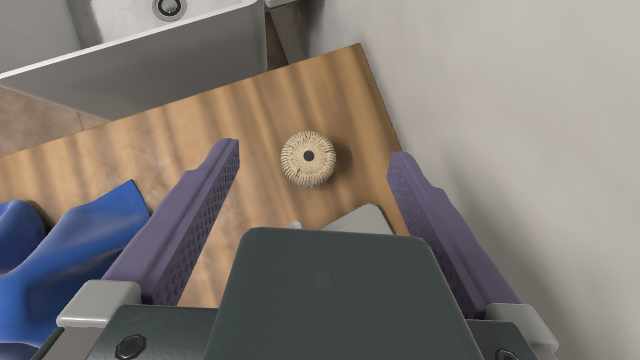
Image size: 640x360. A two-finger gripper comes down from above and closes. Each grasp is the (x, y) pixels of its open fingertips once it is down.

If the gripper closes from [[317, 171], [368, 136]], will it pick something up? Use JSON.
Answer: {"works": false, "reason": "finger_hits_object"}

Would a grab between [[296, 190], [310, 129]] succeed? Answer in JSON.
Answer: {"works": true}

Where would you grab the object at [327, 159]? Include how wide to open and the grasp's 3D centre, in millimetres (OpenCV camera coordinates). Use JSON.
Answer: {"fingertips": [[275, 154], [339, 166]], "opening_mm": 90, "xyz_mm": [-17, -27, 430]}

